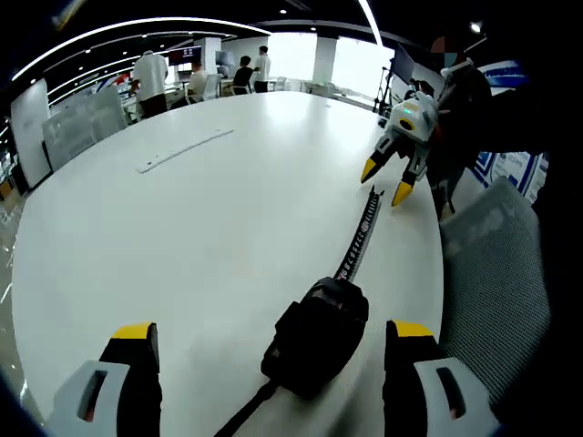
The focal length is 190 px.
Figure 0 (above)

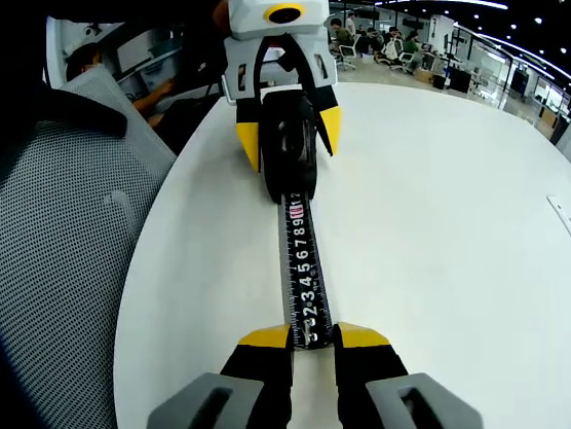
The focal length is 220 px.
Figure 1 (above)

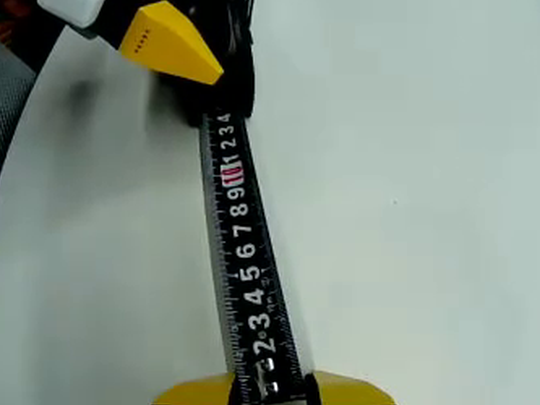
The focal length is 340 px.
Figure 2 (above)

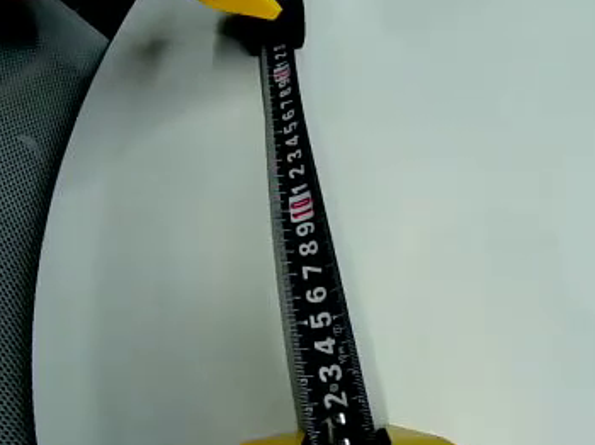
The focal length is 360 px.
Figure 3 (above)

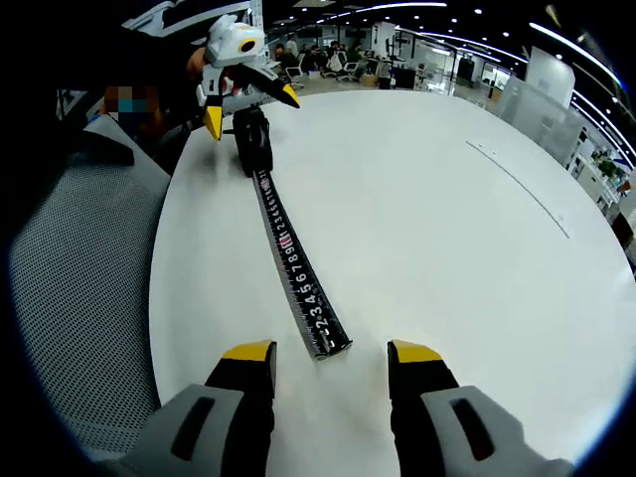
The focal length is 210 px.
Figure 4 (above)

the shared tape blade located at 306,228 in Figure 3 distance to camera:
0.151 m
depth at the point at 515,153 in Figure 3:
0.167 m
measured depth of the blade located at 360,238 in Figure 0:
0.243 m
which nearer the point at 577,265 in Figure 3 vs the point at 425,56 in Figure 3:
the point at 577,265 in Figure 3
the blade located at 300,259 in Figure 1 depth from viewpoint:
0.141 m
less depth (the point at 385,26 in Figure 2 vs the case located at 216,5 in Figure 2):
the case located at 216,5 in Figure 2
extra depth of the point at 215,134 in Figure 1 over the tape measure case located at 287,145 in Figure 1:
0.154 m
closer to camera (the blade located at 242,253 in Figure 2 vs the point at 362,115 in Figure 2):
the blade located at 242,253 in Figure 2
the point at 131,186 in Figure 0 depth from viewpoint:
0.282 m
